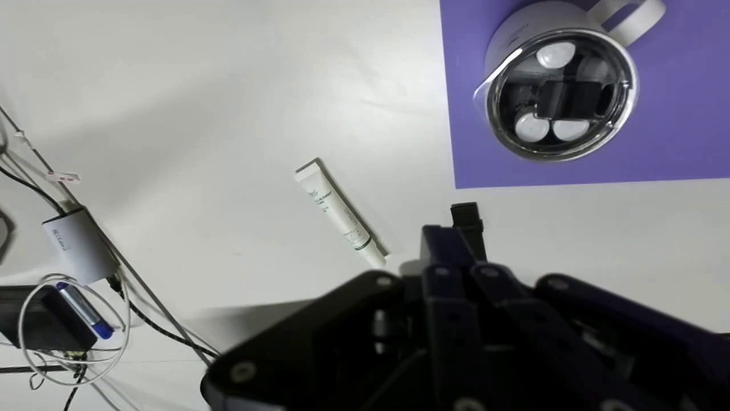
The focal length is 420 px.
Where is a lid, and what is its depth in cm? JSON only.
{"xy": [561, 137], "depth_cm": 27.7}
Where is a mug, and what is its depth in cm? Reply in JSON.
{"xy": [536, 19], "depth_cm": 26.9}
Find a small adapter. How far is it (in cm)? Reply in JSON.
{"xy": [79, 245], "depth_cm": 56.7}
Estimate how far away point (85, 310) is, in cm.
69.3
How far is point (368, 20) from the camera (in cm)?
34.9
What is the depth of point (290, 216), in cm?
49.0
